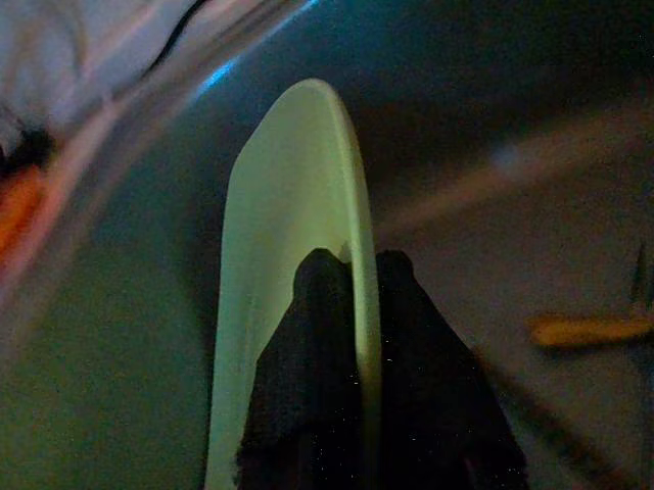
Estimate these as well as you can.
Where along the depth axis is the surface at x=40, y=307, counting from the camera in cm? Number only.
20.8
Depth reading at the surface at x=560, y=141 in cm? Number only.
26.7
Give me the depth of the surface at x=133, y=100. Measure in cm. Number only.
33.2
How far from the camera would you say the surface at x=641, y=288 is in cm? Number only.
21.3
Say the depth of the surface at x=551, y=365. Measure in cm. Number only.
22.1
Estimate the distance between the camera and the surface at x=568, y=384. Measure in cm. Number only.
21.3
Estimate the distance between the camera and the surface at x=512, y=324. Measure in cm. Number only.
24.3
